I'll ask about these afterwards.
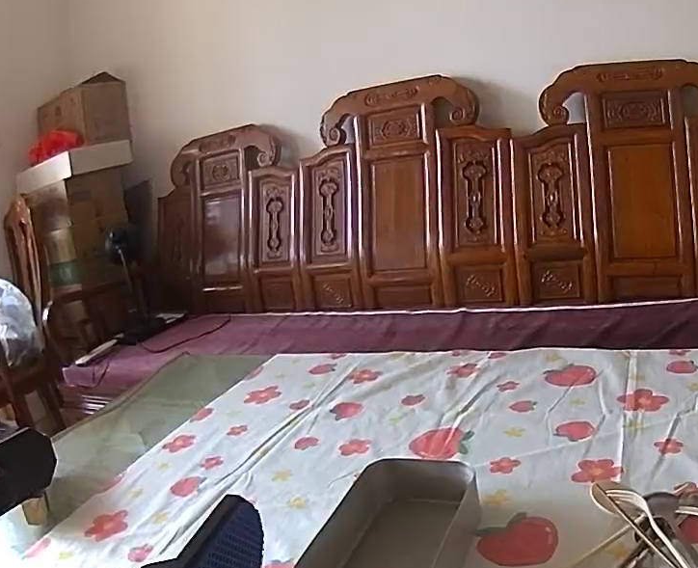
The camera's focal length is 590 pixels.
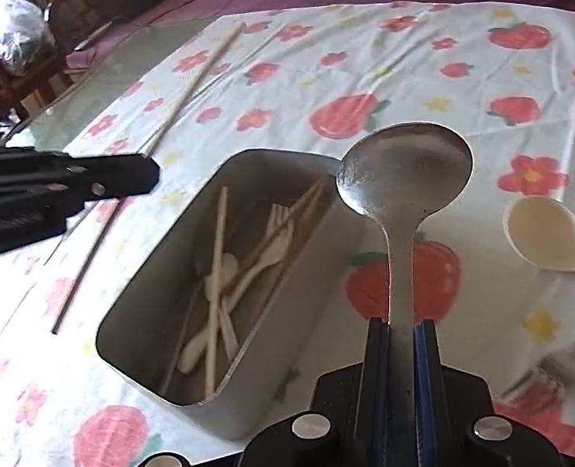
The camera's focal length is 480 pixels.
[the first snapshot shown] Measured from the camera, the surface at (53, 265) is 7 feet away.
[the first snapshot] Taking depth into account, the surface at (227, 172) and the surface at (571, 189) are 4 feet apart.
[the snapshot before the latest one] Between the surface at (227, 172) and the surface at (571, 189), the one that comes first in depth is the surface at (571, 189).
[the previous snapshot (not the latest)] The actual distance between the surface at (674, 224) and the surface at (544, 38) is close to 2 feet.
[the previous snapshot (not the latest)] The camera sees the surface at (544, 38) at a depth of 5 feet.
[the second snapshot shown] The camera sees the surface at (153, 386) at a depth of 1 foot.
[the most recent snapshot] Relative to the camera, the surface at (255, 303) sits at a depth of 1 foot.
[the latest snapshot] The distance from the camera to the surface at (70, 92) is 3 feet.
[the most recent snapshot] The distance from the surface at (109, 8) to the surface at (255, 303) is 6 feet.
